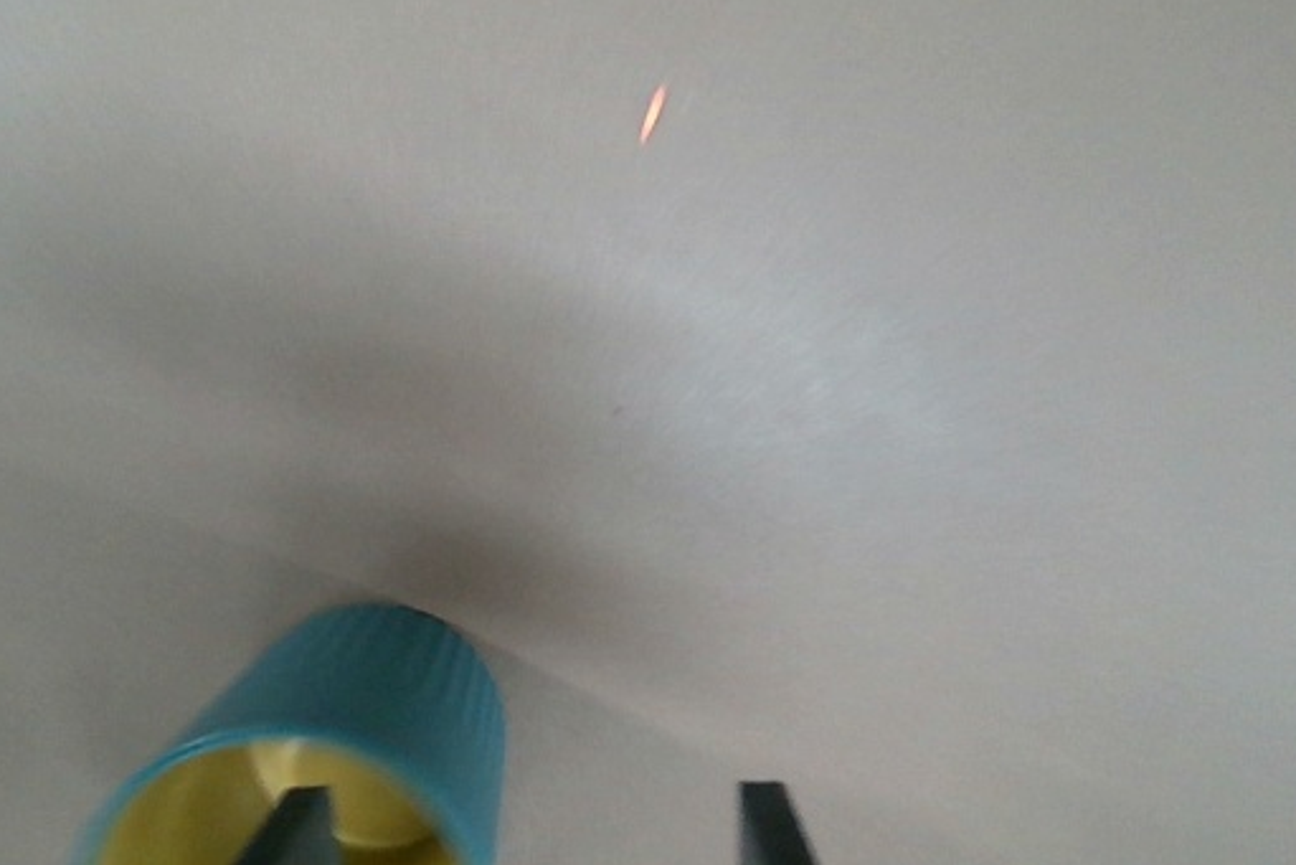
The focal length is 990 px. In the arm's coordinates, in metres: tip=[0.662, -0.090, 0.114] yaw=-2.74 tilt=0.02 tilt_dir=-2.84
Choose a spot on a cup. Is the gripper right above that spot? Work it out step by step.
Cup: at (371, 703)
Spot straight below the gripper: (549, 634)
Offset right in the picture ≈ -0.038 m
Offset up in the picture ≈ 0.003 m
Picture right, in the arm's axes = (cos(yaw), sin(yaw)) = (cos(-2.74), sin(-2.74)) = (-0.920, -0.391)
Picture up, in the arm's axes = (-sin(yaw), cos(yaw)) = (0.391, -0.920)
Move = offset right × picture right + offset up × picture up = -0.038 × (-0.920, -0.391) + 0.003 × (0.391, -0.920) = (0.036, 0.012) m
Goal = tip + move = (0.662, -0.090) + (0.036, 0.012) = (0.698, -0.078) m
Length of the move = √(0.036² + 0.012²) = 0.038 m
Lined up (within 0.02 m)? 0.038 ≥ 0.02, so no
